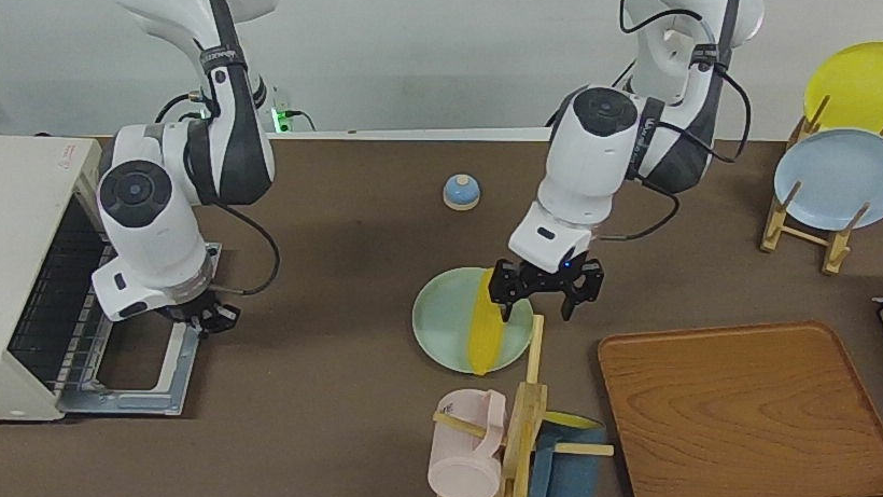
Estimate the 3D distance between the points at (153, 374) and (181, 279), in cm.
27.4
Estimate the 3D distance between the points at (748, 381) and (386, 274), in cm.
56.7
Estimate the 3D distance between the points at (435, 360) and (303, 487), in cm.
25.3
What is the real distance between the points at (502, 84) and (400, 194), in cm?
89.5
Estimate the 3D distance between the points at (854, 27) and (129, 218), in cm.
194.6
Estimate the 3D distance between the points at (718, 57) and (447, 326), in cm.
51.8
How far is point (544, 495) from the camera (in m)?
0.671
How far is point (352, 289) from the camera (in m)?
1.048
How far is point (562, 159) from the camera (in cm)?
71.8
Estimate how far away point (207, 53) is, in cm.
74.3
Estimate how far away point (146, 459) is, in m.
0.884
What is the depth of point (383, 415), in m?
0.925
